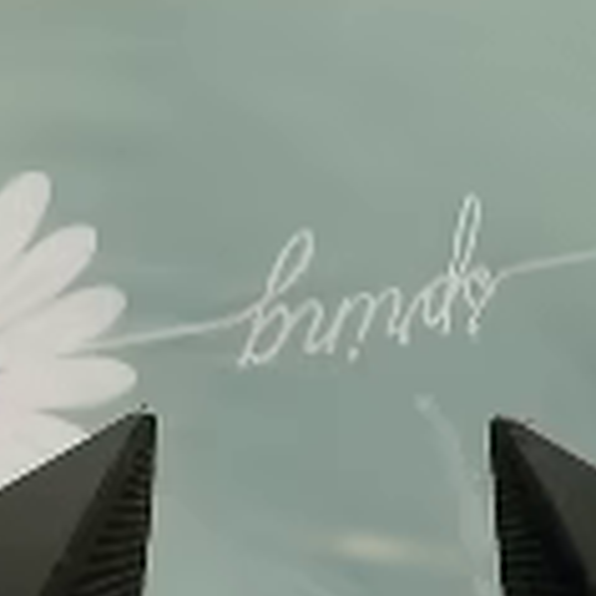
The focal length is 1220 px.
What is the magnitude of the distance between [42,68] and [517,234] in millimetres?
168

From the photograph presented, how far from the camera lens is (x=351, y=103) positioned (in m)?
0.37

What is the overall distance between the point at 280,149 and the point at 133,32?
55 millimetres

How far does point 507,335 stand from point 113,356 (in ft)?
0.46

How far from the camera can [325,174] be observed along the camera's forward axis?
36.5cm

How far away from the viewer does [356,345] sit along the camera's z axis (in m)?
0.37

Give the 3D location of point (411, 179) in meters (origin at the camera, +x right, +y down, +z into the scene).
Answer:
(0.036, -0.037, 0.381)

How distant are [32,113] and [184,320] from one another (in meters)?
0.07

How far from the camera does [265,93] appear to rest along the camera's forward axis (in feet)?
1.16

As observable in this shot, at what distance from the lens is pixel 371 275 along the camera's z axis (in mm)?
375

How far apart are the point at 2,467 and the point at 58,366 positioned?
30 millimetres

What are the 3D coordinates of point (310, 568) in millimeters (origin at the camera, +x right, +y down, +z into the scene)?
(4, 82, 369)

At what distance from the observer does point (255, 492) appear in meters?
0.36

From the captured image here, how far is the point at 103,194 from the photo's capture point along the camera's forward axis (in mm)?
330

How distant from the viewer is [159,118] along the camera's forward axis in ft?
1.10

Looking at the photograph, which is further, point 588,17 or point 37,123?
point 588,17

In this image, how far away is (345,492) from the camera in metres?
0.37

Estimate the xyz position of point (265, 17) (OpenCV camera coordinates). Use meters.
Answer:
(-0.010, -0.082, 0.352)
